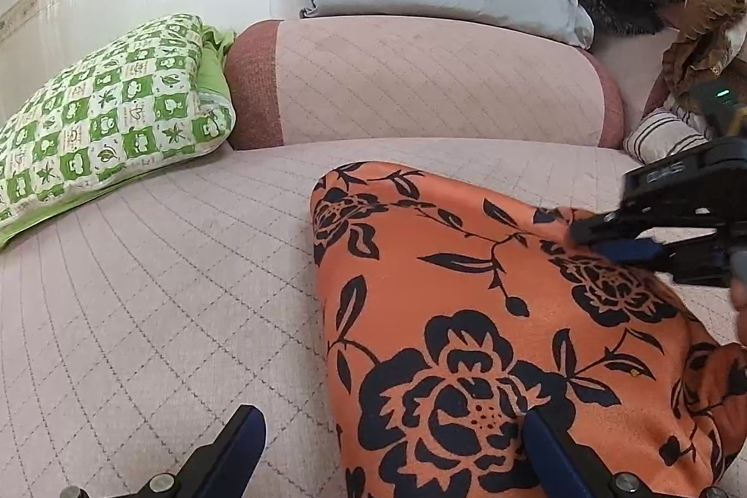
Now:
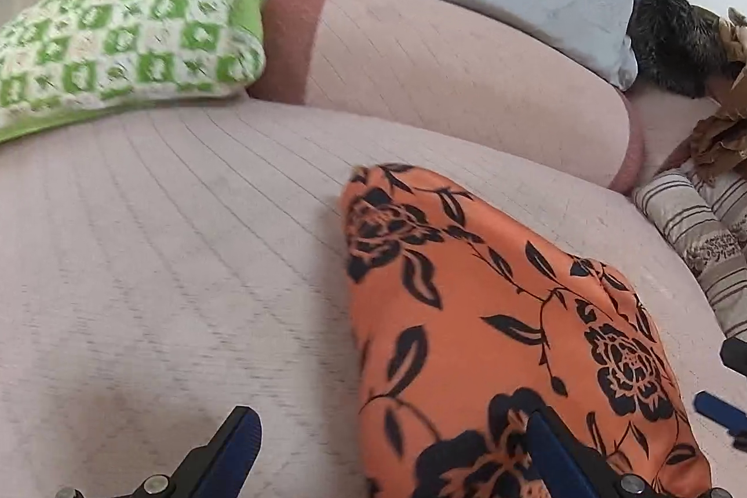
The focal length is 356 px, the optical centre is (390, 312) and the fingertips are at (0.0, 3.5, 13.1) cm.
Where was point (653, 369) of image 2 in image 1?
[640, 280]
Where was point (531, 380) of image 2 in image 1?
[477, 303]
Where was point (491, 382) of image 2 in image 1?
[429, 308]
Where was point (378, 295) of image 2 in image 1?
[330, 266]
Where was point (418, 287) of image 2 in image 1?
[360, 247]
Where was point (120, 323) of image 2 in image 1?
[136, 348]
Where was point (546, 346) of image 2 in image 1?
[500, 271]
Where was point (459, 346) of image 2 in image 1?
[395, 284]
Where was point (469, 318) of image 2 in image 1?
[407, 260]
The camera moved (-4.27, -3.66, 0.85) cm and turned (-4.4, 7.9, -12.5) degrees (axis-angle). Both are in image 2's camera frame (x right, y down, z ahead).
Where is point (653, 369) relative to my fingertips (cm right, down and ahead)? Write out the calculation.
Match in image 1: (640, 280)
Lens distortion: too large to triangulate
Depth by eye ≈ 18.0 cm
Right of the camera ≈ 16.8 cm
Down from the camera ≈ 3.6 cm
Offset = (right, down, depth) − fingertips = (16.8, 3.6, 18.0) − (0.0, 3.5, 13.1) = (16.8, 0.1, 4.9) cm
Between the fingers? no
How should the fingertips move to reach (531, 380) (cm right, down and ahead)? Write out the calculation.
Match in image 1: (477, 303)
Lens distortion: small
Corrected for the turn = (477, 303) rotated by (4.4, -7.9, 12.5) degrees = (430, 290)
Disparity in x = 430 − 531 = -101 px
Pixels from centre = 430 − 390 = 40 px
Depth = (focal length × move right − pixels from centre × move ahead) ÷ disparity = (356 × (-4.27) − 40 × 0.85) ÷ (-101) = (-1520.12 − 34) ÷ (-101) = -1554.12 ÷ (-101) = 15.4 cm
Right of the camera ≈ 6.5 cm
Down from the camera ≈ 3.1 cm
Offset = (right, down, depth) − fingertips = (6.5, 3.1, 15.4) − (0.0, 3.5, 13.1) = (6.5, -0.4, 2.3) cm
Between the fingers? no
